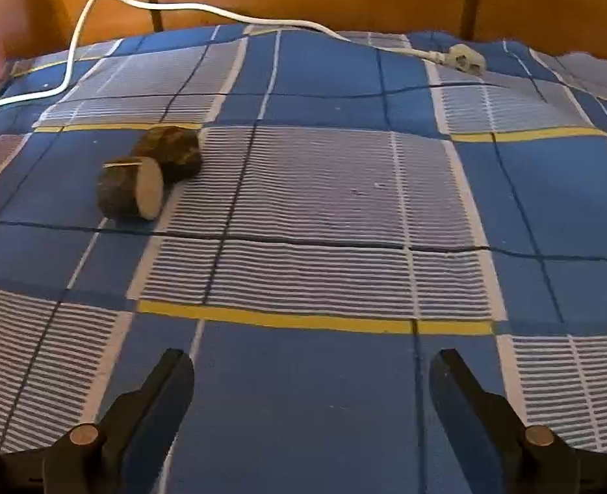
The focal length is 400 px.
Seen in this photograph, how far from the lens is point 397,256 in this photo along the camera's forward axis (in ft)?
0.643

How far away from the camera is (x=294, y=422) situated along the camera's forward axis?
140 millimetres

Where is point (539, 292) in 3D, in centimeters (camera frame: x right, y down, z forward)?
(12.0, 2.3, 17.8)

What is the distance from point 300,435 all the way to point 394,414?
0.036m

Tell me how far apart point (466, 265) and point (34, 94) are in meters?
0.437

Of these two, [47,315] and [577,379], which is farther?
[47,315]

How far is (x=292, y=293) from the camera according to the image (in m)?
0.182

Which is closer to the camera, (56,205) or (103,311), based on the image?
(103,311)

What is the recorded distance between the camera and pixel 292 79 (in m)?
0.323

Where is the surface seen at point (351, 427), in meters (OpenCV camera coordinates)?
(0.018, 0.068, 0.138)

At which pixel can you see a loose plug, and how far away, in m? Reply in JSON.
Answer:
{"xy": [461, 58], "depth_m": 0.321}

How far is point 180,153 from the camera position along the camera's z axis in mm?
229

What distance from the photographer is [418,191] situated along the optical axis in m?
0.229

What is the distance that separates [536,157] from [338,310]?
18.8 cm

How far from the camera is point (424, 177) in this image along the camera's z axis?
0.238 meters

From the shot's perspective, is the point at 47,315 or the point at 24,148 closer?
the point at 47,315

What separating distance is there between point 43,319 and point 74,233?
0.196 feet

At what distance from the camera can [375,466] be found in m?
0.127
